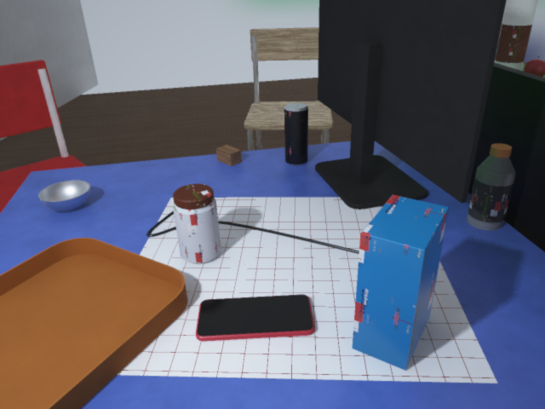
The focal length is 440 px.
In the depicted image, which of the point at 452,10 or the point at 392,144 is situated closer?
the point at 452,10

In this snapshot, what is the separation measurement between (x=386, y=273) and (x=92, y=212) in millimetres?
612

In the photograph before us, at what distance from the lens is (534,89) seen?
0.71 m

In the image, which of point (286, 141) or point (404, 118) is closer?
point (404, 118)

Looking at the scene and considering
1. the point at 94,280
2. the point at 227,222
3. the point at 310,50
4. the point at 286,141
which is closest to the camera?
the point at 94,280

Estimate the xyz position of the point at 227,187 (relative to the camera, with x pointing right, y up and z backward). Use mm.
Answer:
(-94, 35, -929)

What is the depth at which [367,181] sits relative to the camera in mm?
901

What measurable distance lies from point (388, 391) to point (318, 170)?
56.7 cm

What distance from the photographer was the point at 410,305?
0.46 meters

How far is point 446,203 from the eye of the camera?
841 millimetres

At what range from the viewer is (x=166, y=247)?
73.7cm

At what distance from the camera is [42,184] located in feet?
3.19

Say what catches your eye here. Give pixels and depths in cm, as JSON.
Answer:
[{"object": "block", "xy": [228, 155], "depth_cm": 102.1}, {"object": "monitor", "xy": [406, 91], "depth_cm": 72.9}, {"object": "bottle", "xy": [492, 189], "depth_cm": 71.8}, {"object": "phone", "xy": [255, 318], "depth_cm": 57.0}]

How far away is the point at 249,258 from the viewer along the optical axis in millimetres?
701

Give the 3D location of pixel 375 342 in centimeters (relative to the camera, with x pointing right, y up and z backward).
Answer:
(11.7, -15.7, -50.5)

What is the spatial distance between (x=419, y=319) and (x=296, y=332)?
0.15m

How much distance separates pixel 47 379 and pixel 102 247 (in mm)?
239

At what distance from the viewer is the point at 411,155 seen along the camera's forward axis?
0.74 meters
